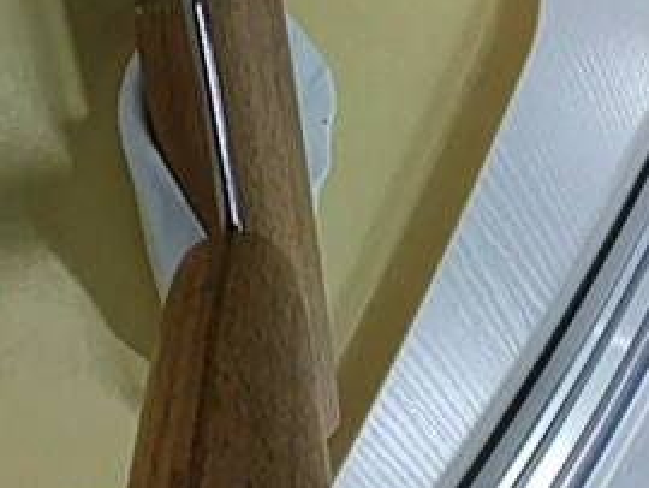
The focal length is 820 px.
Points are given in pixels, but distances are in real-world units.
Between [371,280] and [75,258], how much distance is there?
0.303 feet

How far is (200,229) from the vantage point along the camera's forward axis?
5.64 inches

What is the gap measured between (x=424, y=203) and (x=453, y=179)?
0.47 inches

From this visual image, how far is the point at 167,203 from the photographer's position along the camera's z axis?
5.85 inches

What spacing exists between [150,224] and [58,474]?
0.068 meters

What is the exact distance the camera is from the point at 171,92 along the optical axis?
5.45 inches

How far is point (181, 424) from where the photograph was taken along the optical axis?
0.092m

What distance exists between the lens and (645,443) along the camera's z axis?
0.385 meters

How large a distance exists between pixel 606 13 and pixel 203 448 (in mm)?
269

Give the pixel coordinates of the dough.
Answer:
(313, 87)

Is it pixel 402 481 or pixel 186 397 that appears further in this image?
pixel 402 481

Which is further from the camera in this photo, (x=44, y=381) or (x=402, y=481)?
(x=402, y=481)

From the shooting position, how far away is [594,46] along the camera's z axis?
29.8 centimetres

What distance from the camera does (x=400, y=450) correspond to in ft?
0.871

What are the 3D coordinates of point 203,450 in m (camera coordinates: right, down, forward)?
(-0.013, 0.023, 0.088)

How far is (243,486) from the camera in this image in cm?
8.4

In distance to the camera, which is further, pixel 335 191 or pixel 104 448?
pixel 335 191

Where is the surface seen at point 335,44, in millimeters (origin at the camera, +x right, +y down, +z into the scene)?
(3, -51, 204)
